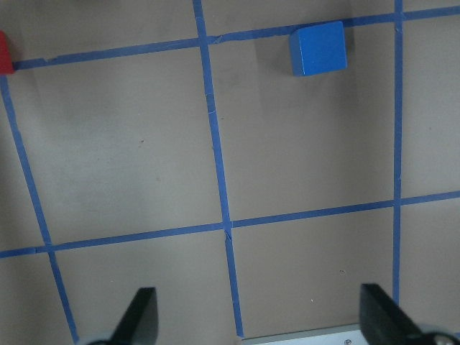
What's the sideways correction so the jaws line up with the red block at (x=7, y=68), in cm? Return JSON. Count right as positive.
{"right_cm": -27.4}
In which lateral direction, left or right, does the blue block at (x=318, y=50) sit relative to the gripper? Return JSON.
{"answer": "right"}
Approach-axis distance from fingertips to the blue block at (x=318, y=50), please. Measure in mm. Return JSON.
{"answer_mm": 216}
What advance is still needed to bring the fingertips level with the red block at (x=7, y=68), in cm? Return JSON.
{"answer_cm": 24.1}
